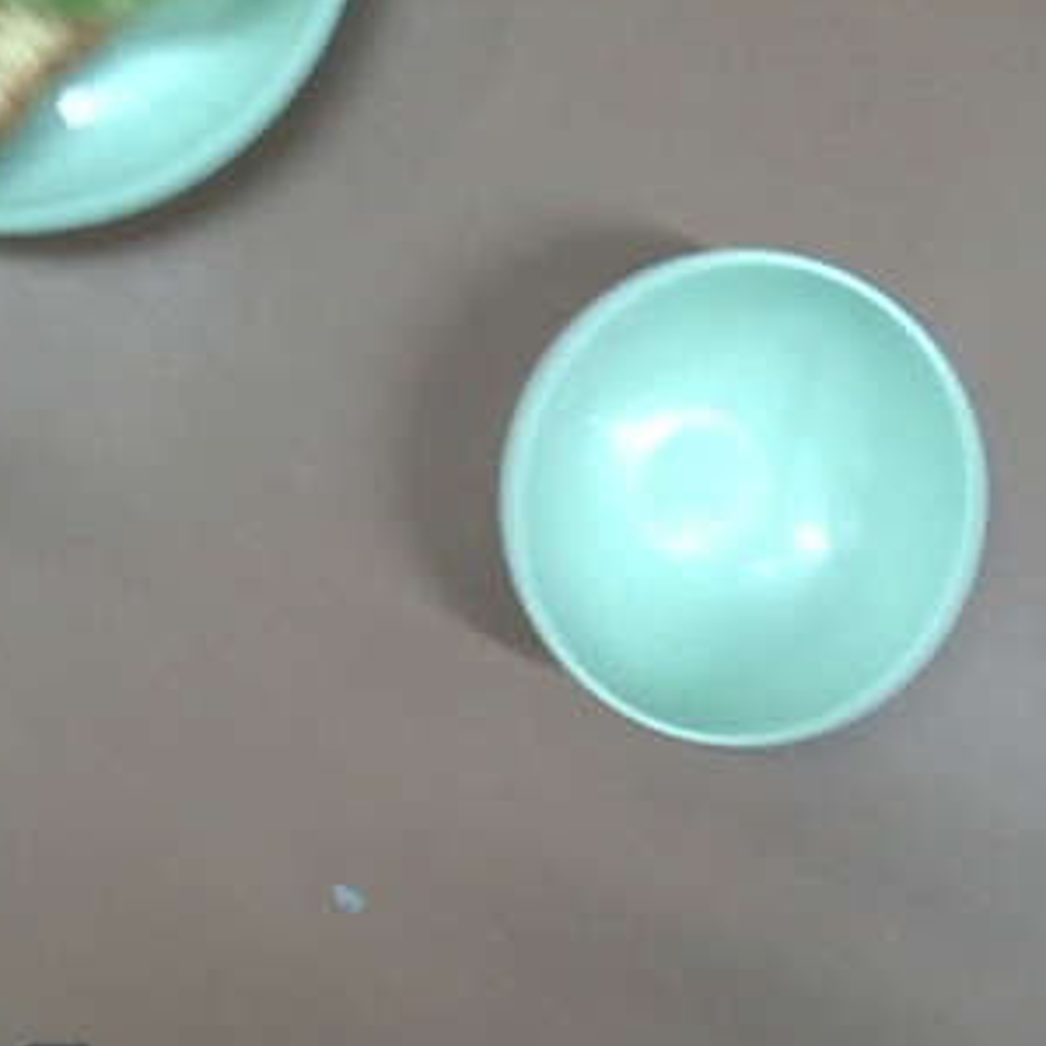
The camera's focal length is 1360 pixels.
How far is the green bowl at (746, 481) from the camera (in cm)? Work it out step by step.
True span: about 13.5 cm
Opposite edges: (743, 253), (743, 743)
Apparent span = 743 - 253 = 490 px
Distance = focal length * true span / apparent span = 1360 * 13.5 / 490 = 37.5 cm
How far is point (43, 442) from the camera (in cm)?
39.2
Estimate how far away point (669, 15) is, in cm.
40.3
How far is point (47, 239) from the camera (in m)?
0.385
